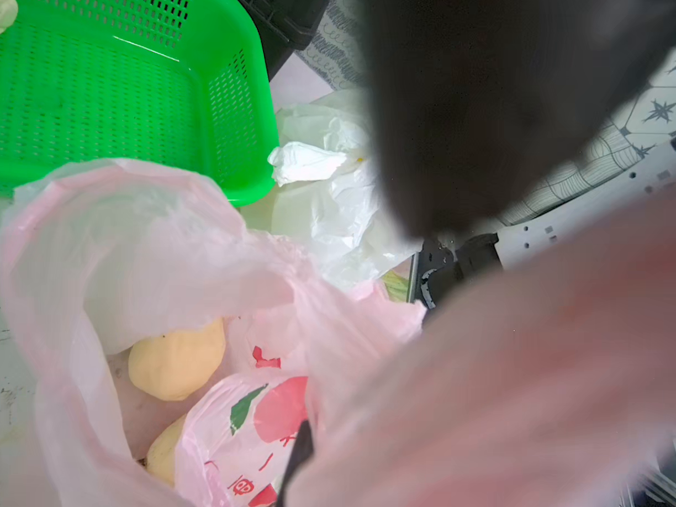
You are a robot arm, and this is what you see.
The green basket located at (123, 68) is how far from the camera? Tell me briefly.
It's 414 mm away.
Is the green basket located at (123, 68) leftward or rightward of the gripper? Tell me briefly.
I'd say left.
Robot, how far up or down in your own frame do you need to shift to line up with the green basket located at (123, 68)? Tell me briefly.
Go 52 mm up.
